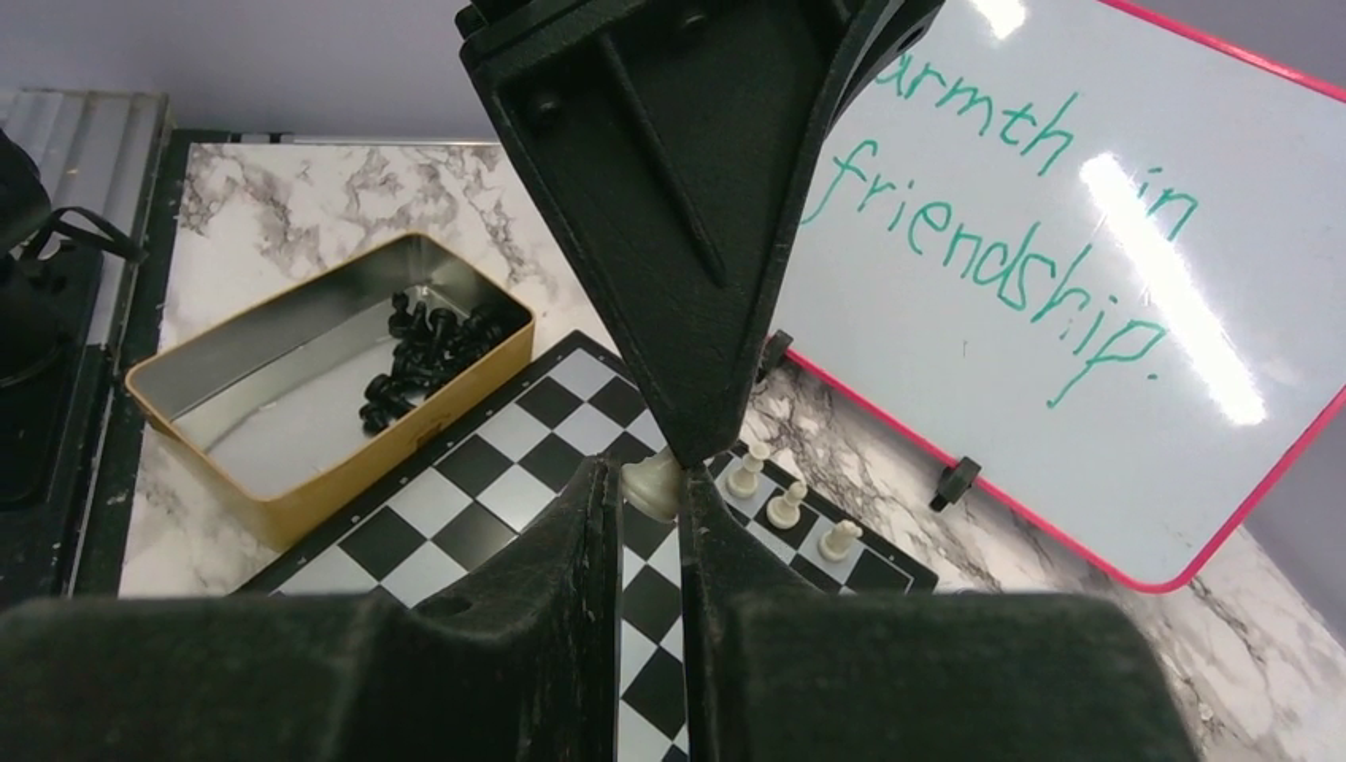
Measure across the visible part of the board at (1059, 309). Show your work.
Physical size ≈ 28.4 cm
Opposite edges: (962, 456), (1228, 54)
Size in the image = √((1228 − 962)² + (456 − 54)²) = 482 px
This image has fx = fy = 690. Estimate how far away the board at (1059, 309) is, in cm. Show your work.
Distance = focal length × physical size / size in the image = 690 × 28.4 / 482 = 40.7 cm
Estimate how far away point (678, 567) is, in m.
0.376
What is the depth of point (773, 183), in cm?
12.9
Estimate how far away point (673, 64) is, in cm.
12.7
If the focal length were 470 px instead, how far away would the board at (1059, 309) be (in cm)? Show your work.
Distance = focal length × physical size / size in the image = 470 × 28.4 / 482 = 27.7 cm
